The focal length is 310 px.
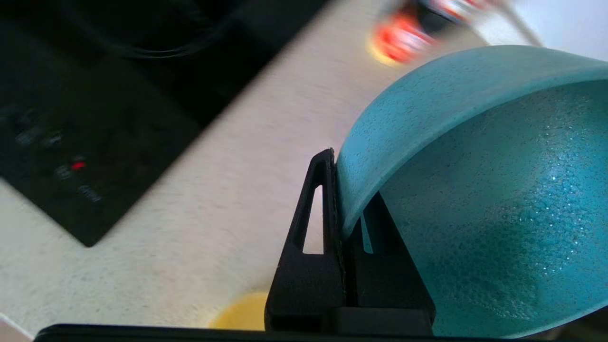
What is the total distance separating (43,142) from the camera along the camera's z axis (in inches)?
11.88

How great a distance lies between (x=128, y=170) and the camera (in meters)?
0.319

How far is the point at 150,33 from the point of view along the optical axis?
1.065 feet

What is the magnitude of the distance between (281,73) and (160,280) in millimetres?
262

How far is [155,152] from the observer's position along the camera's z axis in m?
0.325

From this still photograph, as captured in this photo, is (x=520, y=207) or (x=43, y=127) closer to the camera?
(x=520, y=207)

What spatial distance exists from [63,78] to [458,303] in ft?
1.291

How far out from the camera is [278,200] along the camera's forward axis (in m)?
0.352

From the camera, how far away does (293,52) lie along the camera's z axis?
0.354 meters

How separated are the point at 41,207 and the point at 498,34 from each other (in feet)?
1.807

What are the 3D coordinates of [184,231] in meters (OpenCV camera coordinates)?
(-0.131, 0.062, 0.332)

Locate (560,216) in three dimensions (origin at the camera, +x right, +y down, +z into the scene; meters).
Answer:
(0.133, 0.022, 0.159)

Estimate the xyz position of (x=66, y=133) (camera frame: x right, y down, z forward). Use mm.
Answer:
(-240, -41, 306)

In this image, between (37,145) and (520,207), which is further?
(37,145)

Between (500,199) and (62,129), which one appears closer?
(500,199)

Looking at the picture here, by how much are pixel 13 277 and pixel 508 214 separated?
0.427 metres

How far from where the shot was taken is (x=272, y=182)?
0.351 meters

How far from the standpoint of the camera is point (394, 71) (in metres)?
0.372

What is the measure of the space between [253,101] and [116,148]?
151 millimetres

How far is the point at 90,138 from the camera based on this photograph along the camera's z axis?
0.311 m

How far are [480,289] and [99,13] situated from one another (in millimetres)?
412
